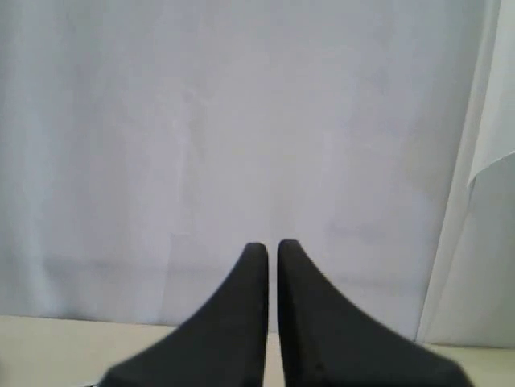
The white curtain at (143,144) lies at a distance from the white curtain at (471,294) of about 0.632 metres.
